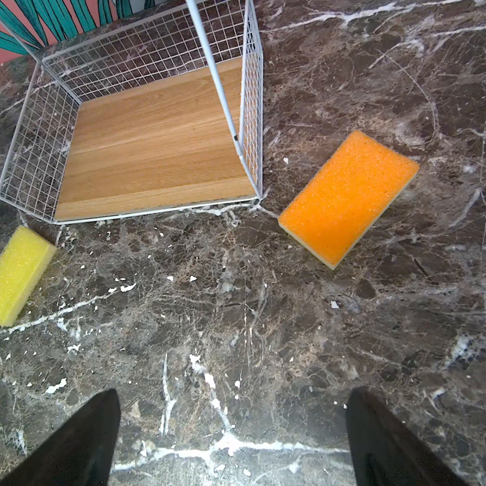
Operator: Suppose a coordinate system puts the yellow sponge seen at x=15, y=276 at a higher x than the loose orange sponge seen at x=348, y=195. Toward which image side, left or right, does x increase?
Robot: left
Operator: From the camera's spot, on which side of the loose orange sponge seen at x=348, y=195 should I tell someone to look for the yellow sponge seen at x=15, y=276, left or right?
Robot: left
